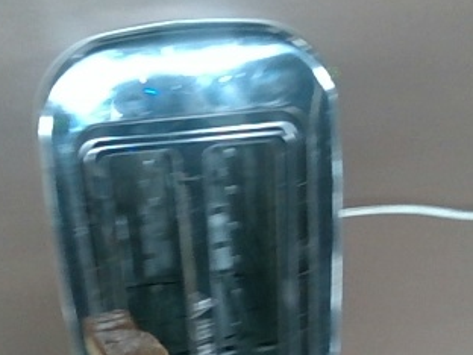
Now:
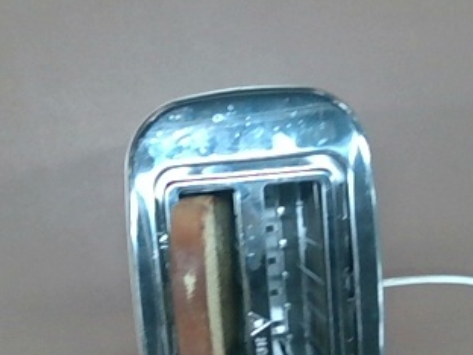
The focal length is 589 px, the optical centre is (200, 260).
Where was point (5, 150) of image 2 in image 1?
out of view
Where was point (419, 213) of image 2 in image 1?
[378, 137]
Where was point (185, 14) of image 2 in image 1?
out of view
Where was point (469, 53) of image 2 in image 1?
out of view
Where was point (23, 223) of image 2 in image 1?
out of view
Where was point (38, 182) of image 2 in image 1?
out of view
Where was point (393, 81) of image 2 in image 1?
out of view
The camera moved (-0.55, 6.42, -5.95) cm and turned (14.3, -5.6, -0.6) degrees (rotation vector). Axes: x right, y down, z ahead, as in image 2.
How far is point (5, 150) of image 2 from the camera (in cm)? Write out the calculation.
Match in image 1: out of view, so can't triangulate
Depth by eye ≈ 53.6 cm
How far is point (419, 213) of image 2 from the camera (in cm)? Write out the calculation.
Match in image 1: (378, 137)
Lens distortion: small
With the camera's turn undone = (378, 137) rotated by (-14.3, 5.6, 0.6) degrees = (439, 286)
Shift in y = 286 - 213 = 73 px
Pixels from centre = 286 - 260 = 26 px
Depth = (focal length × move down - pixels from centre × move ahead) / shift = (589 × 6.42 - 26 × (-5.95)) / 73 = (3781.38 - (-154.7)) / 73 = 3936.08 / 73 = 53.9 cm
